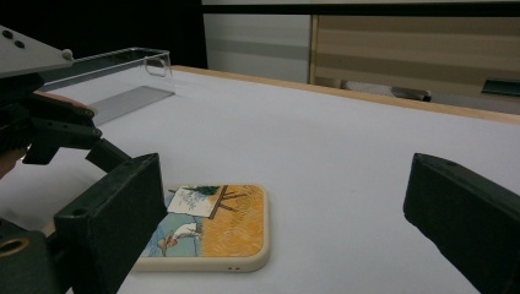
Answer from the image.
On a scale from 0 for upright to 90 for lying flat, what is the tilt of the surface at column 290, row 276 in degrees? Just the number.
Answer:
90
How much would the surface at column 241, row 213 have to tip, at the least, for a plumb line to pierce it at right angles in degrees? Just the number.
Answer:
1
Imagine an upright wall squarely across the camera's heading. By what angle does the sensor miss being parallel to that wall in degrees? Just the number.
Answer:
31
